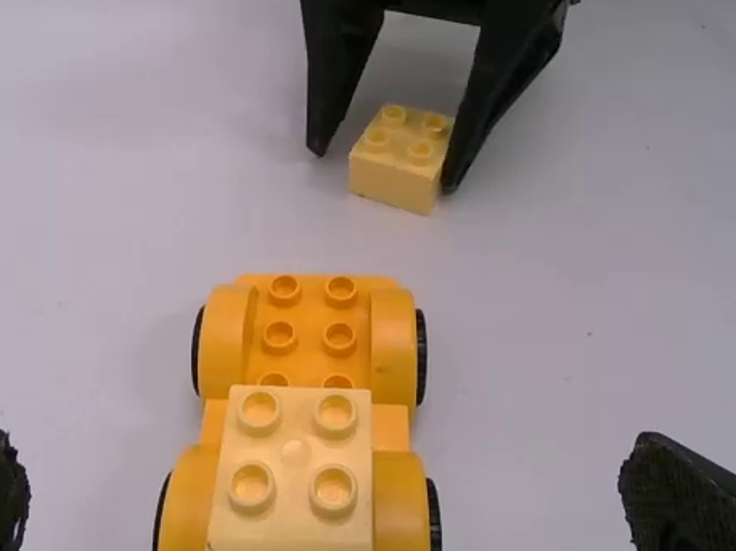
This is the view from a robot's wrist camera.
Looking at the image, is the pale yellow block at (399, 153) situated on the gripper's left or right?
right

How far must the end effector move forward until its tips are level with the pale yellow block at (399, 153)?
14.3 centimetres

